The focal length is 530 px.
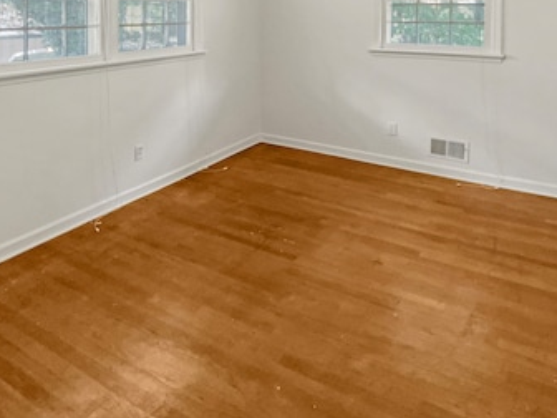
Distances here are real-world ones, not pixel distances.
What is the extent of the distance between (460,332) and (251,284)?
1078 mm

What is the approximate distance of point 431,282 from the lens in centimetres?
305

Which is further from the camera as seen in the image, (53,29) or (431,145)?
(431,145)

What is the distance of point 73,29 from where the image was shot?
3387mm

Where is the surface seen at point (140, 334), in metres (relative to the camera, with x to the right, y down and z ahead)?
(-0.65, 0.58, 2.50)

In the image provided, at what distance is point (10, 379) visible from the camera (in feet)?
7.12

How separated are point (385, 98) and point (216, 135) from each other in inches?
64.9

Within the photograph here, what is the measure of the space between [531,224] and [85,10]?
3.44m

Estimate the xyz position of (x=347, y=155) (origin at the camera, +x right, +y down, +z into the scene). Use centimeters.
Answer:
(68, -56, 534)

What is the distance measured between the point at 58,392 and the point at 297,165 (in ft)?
11.0

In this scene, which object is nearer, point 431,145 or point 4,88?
point 4,88

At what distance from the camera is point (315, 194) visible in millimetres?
4337

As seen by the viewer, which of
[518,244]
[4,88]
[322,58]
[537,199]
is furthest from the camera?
[322,58]

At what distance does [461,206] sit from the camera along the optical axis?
416 cm

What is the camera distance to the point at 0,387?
2122mm

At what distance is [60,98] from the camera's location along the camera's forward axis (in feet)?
11.0

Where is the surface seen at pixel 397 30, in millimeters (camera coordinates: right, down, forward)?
(1082, -1648, 4807)

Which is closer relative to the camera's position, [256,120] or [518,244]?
[518,244]

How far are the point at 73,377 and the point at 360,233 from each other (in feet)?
6.83

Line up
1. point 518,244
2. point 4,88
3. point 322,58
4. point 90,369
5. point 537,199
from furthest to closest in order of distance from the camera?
point 322,58 > point 537,199 > point 518,244 > point 4,88 > point 90,369

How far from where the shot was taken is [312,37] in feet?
17.1

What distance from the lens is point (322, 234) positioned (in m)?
3.61

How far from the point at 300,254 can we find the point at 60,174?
5.49ft
